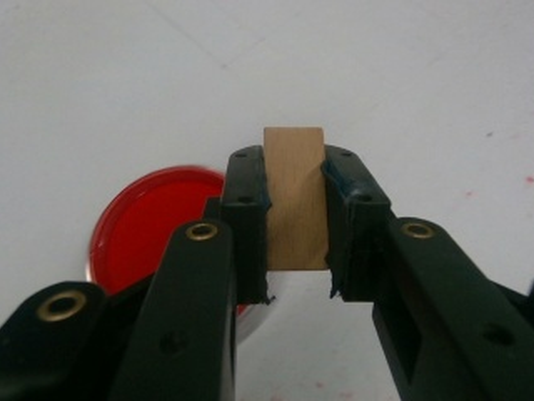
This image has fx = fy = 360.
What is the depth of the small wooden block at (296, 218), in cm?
10.4
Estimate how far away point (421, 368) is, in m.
0.062
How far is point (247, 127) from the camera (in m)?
0.193
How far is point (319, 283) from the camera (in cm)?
16.2
